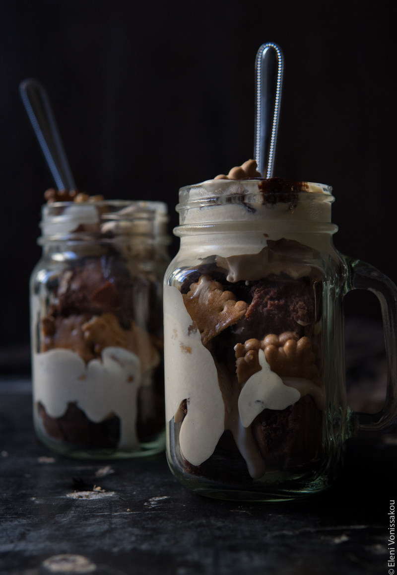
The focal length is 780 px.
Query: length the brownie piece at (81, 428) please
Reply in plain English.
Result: around 0.039 m
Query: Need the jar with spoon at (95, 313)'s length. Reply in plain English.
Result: Looks like 0.191 m.
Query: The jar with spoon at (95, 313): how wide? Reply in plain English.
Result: I'd say 0.064 m.
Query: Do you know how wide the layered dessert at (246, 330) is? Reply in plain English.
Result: 0.063 m, roughly.
